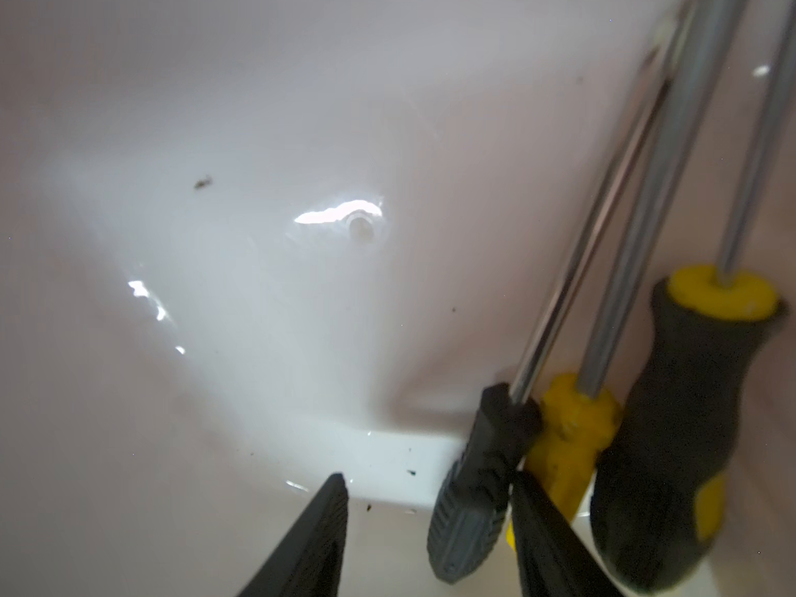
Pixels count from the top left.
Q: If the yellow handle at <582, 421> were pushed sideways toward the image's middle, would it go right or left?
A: Left.
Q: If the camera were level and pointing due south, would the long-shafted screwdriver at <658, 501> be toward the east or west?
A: West.
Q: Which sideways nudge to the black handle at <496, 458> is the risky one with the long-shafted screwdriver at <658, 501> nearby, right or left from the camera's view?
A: Right.
